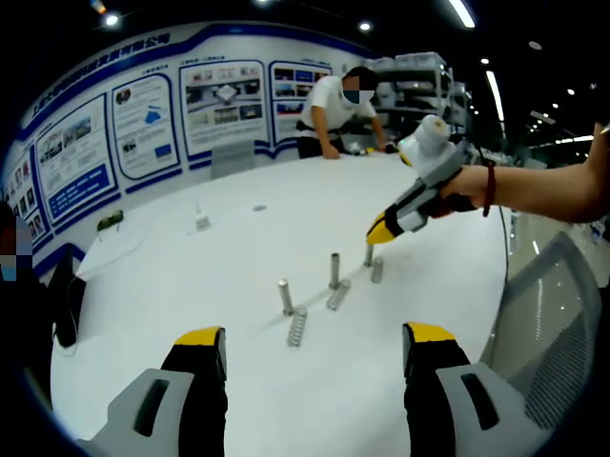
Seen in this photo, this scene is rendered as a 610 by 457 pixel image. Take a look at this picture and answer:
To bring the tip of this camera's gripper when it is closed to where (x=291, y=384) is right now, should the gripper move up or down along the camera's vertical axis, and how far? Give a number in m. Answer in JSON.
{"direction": "down", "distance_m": 0.101}

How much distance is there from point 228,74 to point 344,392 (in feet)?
8.139

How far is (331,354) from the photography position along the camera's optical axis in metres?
0.200

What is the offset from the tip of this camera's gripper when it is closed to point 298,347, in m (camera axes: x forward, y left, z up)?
(0.095, 0.017, -0.076)

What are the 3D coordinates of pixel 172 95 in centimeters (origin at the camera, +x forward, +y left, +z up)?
(129.9, 136.1, 136.9)

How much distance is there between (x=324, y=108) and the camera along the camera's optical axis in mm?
1137

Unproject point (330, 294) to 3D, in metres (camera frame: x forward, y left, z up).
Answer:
(0.284, -0.029, -0.089)

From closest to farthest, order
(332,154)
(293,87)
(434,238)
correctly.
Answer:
(434,238), (332,154), (293,87)

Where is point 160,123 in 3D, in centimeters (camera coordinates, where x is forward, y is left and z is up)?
(136.3, 147.9, 109.1)

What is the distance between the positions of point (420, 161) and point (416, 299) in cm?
19.2

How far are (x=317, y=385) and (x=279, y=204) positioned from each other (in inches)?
19.60

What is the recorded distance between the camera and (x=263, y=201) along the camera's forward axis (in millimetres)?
621

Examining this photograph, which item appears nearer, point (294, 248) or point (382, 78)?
point (294, 248)

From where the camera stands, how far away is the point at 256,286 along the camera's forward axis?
304mm

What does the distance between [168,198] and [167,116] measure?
4.472ft

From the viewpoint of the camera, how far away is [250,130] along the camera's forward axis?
200.2 cm

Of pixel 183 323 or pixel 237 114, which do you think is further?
pixel 237 114

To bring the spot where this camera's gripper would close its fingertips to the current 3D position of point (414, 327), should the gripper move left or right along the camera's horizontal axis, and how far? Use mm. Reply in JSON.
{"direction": "right", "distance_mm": 53}

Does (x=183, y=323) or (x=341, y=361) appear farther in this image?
(x=183, y=323)

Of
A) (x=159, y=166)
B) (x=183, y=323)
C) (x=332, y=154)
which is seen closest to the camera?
(x=183, y=323)

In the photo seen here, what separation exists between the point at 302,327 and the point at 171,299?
0.755 feet

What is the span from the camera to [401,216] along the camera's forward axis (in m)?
0.242

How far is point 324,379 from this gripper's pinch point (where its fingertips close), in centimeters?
11.3

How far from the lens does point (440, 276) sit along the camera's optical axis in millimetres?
287

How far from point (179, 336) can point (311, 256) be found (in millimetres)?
261

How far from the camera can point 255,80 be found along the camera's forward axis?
5.689 ft

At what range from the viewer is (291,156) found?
2.461 m
